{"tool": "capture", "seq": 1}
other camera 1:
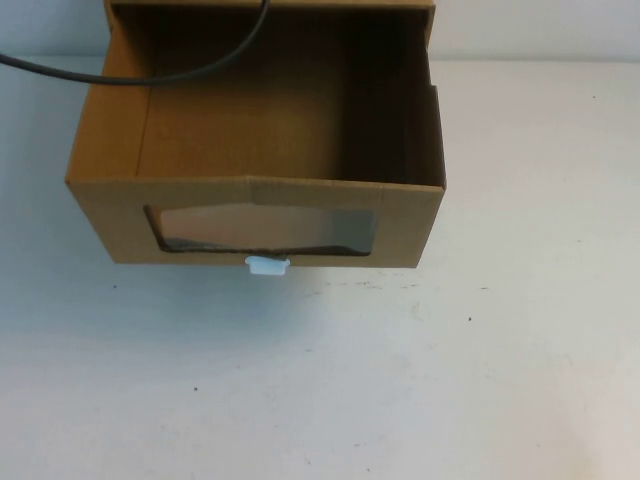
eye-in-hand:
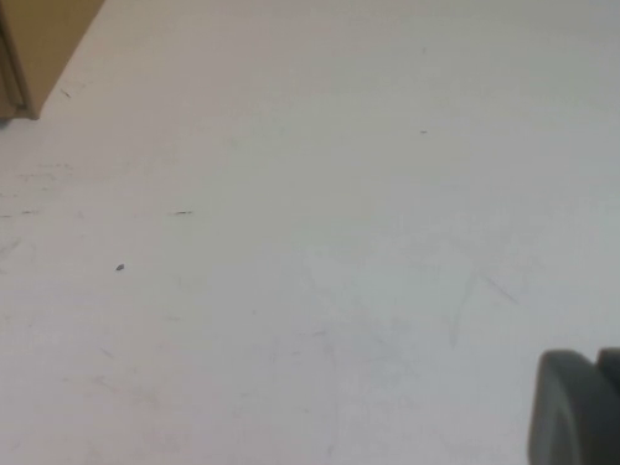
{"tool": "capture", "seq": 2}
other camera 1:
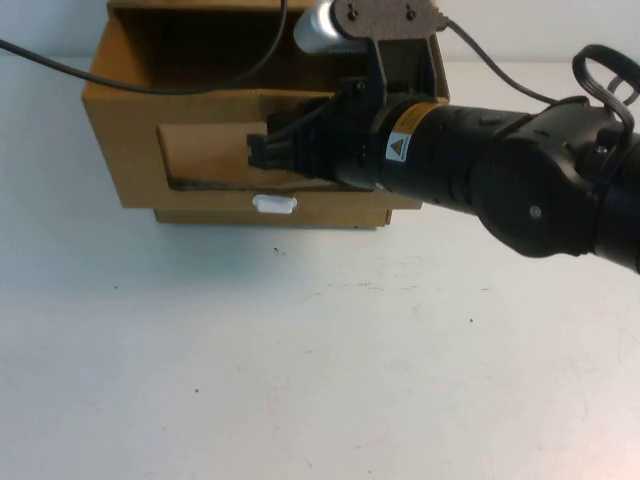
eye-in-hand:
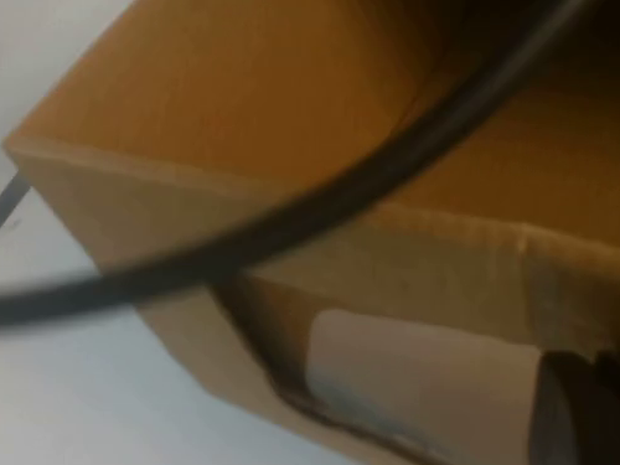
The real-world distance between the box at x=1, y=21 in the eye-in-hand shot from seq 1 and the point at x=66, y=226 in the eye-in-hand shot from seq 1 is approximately 12 centimeters.
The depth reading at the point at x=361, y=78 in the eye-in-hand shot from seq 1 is 48 centimeters.
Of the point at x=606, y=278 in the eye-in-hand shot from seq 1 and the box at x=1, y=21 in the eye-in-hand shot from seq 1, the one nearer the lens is the point at x=606, y=278 in the eye-in-hand shot from seq 1.
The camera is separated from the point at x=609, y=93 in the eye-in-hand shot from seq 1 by 45 centimeters.
